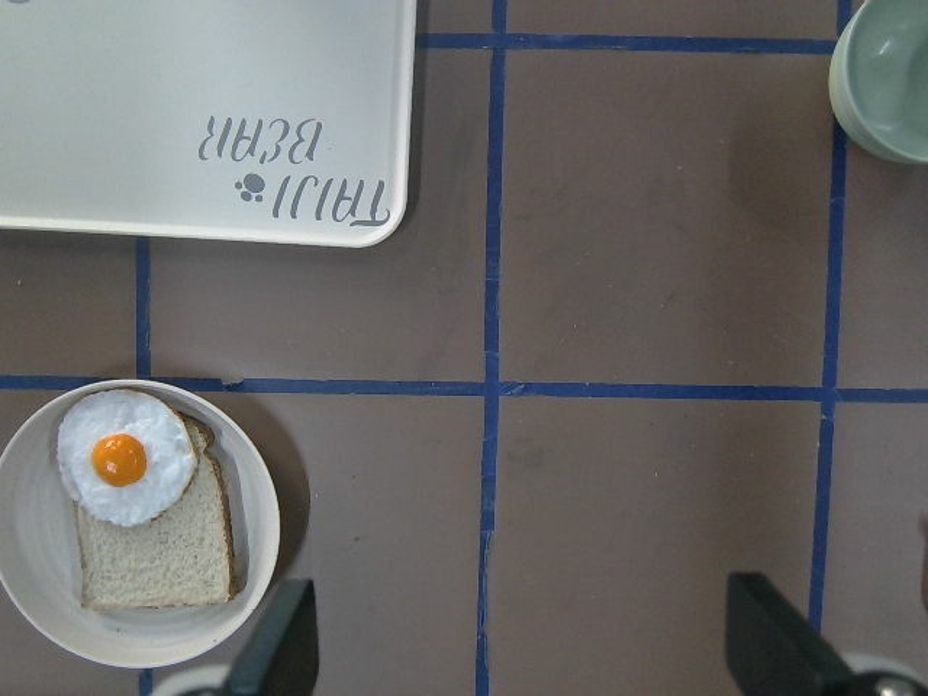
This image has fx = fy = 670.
If this photo were flipped top-to-bottom, on which side of centre would the tray located at (208,119) be: left or right?
Left.
Is the tray located at (208,119) neither left of the centre nor in the exact middle of the photo?
No.
